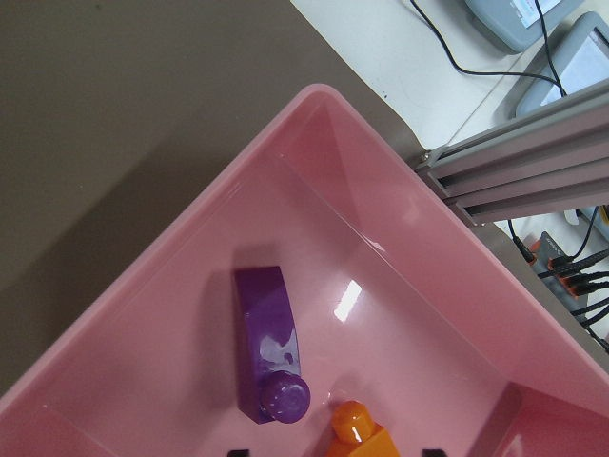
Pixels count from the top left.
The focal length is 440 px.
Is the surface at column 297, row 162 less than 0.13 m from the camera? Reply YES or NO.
NO
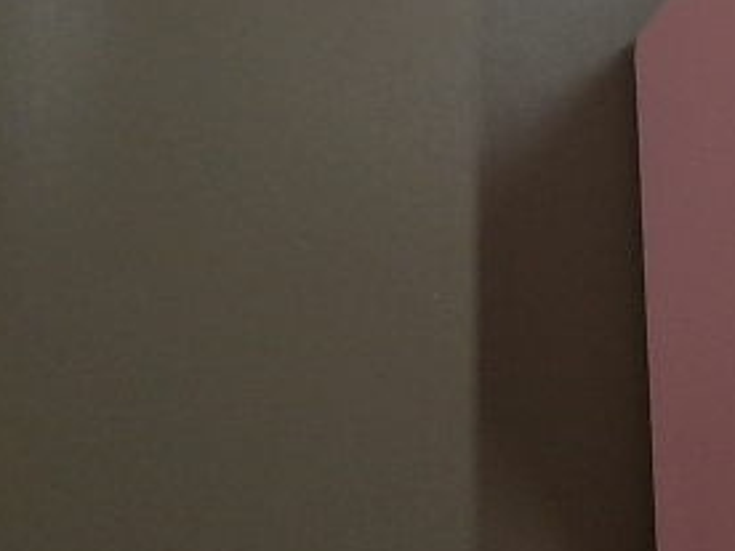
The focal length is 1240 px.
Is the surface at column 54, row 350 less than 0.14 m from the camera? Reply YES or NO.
NO
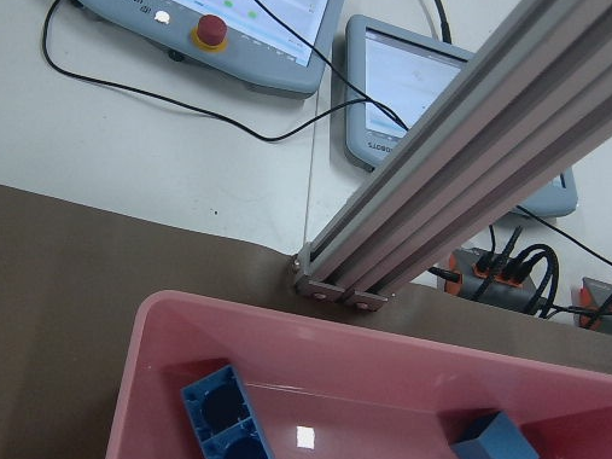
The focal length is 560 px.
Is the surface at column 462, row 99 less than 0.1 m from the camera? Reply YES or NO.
NO
